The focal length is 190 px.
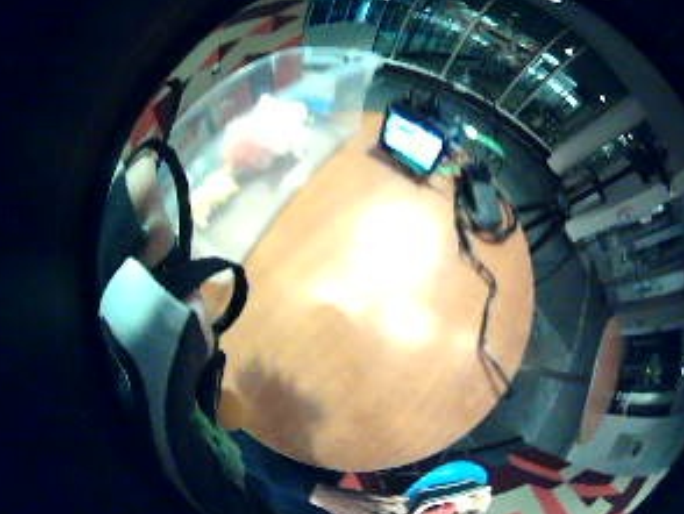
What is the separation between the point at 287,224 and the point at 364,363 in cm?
24.0

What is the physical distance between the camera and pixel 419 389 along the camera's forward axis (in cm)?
21.9

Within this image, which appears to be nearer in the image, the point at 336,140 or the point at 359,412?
the point at 359,412

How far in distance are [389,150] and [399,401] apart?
43.8 cm

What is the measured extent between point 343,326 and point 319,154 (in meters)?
0.278

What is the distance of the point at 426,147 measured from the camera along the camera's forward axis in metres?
0.265

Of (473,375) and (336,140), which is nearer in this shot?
(473,375)

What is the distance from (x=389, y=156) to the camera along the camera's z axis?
0.345 meters

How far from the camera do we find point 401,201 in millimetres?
312

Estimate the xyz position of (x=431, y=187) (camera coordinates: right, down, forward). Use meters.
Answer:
(0.164, -0.137, 0.321)

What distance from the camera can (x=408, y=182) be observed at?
324mm

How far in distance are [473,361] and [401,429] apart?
16.0cm

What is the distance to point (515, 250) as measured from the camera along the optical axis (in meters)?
0.273

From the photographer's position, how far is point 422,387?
0.220 m

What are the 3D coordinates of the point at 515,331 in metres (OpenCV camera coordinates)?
(0.304, 0.141, 0.225)

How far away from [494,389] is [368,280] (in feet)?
0.978

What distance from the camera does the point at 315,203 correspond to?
31.7 centimetres

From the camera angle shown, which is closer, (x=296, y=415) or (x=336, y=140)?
(x=296, y=415)

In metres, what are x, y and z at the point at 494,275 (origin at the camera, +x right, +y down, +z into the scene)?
(0.267, 0.033, 0.262)

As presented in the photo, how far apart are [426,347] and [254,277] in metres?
0.278

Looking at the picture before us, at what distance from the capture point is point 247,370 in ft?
0.781
